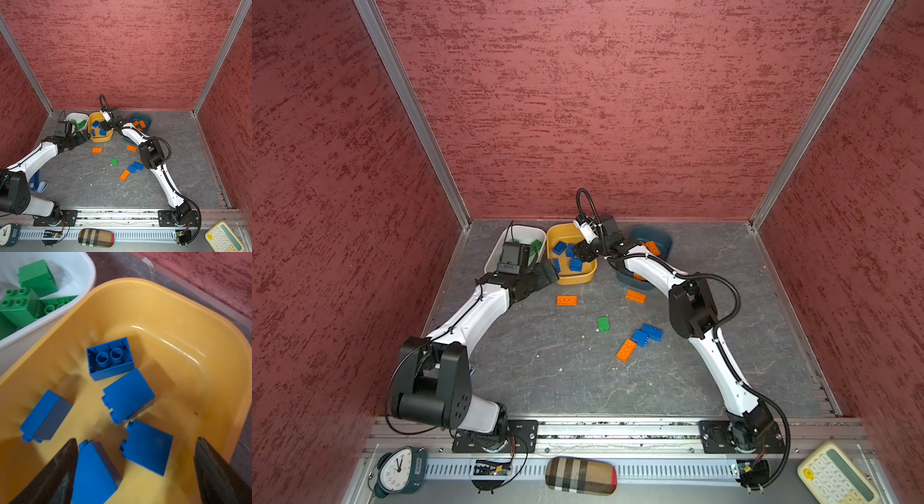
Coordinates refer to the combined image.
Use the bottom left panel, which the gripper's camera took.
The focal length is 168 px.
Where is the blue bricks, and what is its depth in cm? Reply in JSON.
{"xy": [128, 392], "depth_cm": 15.4}
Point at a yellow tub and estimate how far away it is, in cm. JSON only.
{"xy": [246, 368], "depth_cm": 12.9}
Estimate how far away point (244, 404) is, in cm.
11.5
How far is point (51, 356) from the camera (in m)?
0.160
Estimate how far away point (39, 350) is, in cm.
14.5
